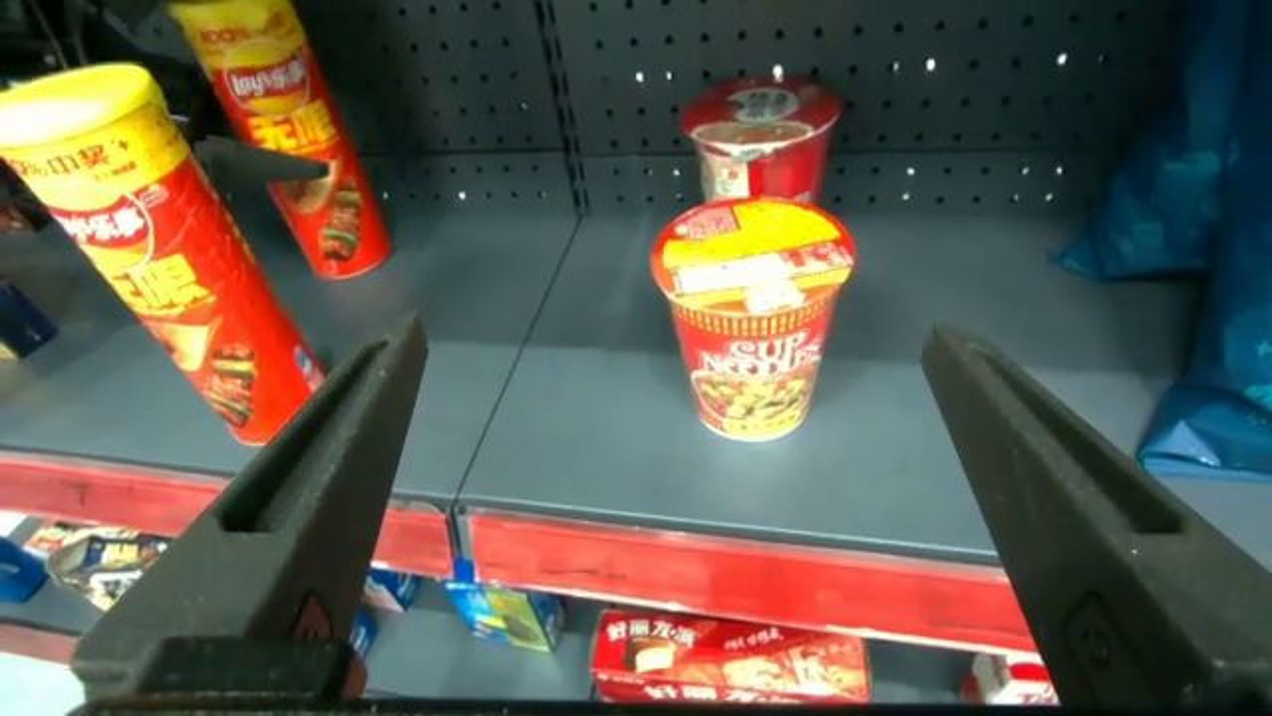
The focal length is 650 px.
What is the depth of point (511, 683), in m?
0.69
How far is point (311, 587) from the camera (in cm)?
7.8
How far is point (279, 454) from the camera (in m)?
0.09
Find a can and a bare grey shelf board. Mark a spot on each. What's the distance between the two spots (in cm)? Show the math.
Can: at (94, 148), depth ≈ 28.6 cm
Bare grey shelf board: at (599, 450), depth ≈ 37.7 cm
Offset in the image plane ≈ 26.3 cm
Depth offset = 37.7 - 28.6 = 9.1 cm
Straight-line distance = √(offset in the image plane² + depth offset²) = √(26.3² + 9.1²) = 27.8 cm
